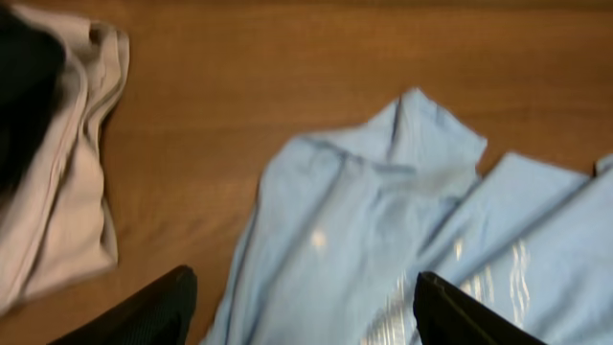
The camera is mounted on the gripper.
Along the gripper's axis, how far is the black garment near (x=31, y=49) ahead of the jaws?
(a) 29.8 centimeters
(b) 15.5 centimeters
=> (b) 15.5 centimeters
Lining up with the black garment near (x=31, y=49) — what's the left/right and up/down move for the gripper?
(a) right: 18.9 centimeters; down: 5.5 centimeters
(b) right: 18.9 centimeters; up: 5.5 centimeters
(c) left: 18.9 centimeters; down: 5.5 centimeters
(d) left: 18.9 centimeters; up: 5.5 centimeters
=> (d) left: 18.9 centimeters; up: 5.5 centimeters
